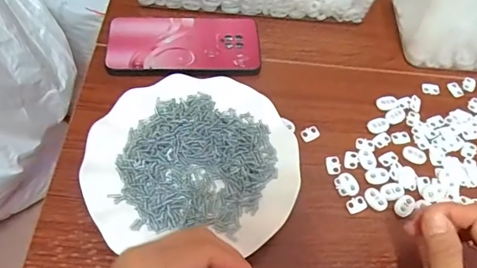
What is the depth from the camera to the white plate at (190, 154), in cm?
38.1
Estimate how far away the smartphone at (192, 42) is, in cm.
46.0
